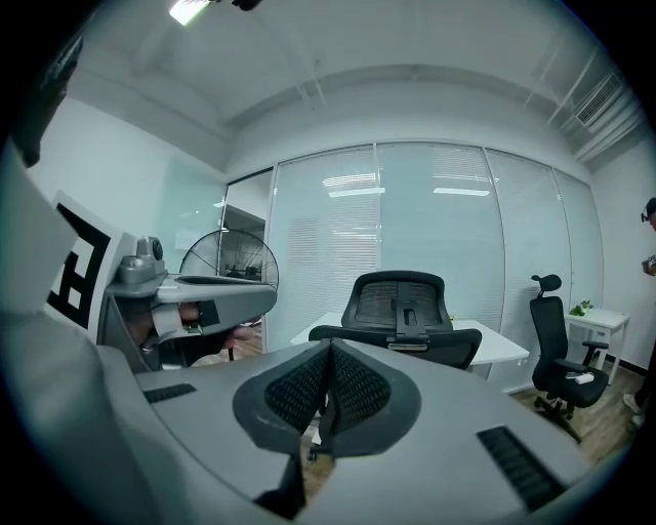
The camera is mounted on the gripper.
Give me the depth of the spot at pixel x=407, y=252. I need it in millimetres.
1134
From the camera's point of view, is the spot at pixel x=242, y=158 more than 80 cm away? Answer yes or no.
yes
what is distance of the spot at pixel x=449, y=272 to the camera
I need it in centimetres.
101.8
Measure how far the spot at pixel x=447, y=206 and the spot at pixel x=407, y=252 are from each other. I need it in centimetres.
51.3
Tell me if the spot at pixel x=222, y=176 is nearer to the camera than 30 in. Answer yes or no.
no
